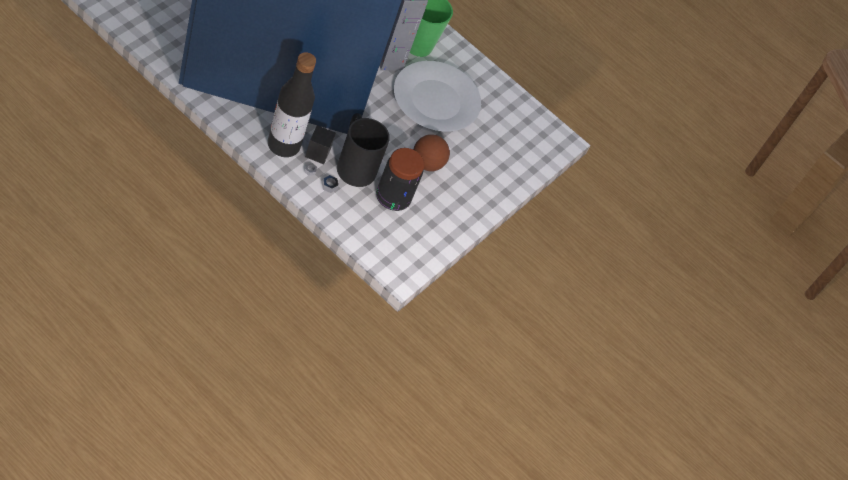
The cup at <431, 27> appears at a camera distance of 2.60 m.
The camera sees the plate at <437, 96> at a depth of 2.64 m.
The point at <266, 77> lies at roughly 2.45 m from the camera.
